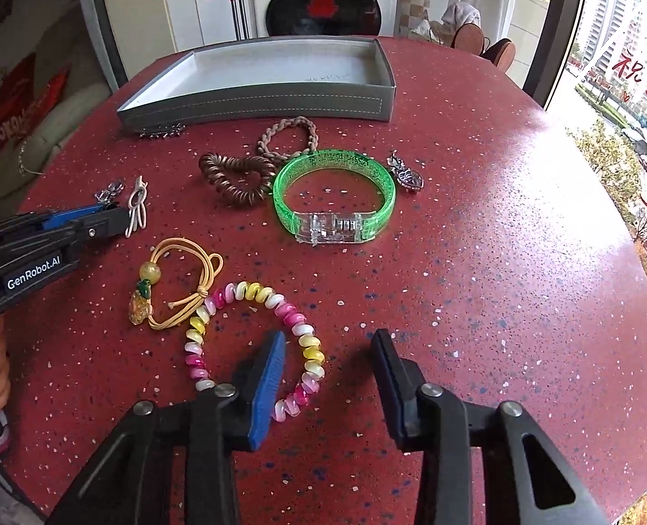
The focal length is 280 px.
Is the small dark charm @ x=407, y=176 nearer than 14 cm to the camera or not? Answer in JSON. {"estimate": false}
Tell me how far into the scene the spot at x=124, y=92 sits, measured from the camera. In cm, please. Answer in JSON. {"estimate_cm": 34.3}
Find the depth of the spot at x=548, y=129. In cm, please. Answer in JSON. {"estimate_cm": 25.8}
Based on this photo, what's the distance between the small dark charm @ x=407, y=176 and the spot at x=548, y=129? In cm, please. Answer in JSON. {"estimate_cm": 29.2}
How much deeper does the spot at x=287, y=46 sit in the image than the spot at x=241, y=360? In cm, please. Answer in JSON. {"estimate_cm": 19.6}
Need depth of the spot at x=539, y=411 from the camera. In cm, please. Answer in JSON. {"estimate_cm": 10.3}
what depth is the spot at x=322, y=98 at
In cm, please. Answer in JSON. {"estimate_cm": 21.2}
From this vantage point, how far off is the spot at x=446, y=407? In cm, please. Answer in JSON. {"estimate_cm": 6.6}
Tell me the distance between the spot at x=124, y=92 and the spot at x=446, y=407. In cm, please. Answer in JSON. {"estimate_cm": 60.1}
